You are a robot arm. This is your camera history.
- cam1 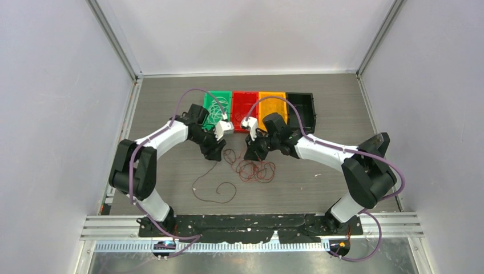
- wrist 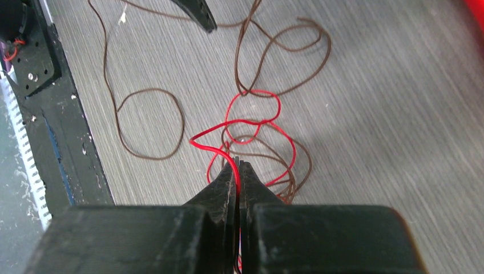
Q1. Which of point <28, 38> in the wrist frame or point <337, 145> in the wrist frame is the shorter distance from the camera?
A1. point <337, 145> in the wrist frame

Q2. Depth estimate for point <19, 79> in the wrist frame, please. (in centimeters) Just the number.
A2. 32.6

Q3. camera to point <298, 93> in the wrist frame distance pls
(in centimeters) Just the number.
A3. 20.9

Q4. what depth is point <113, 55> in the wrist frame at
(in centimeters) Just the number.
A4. 28.1

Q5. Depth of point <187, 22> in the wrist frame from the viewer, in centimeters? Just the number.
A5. 24.7

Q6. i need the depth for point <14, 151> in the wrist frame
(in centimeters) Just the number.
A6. 33.9

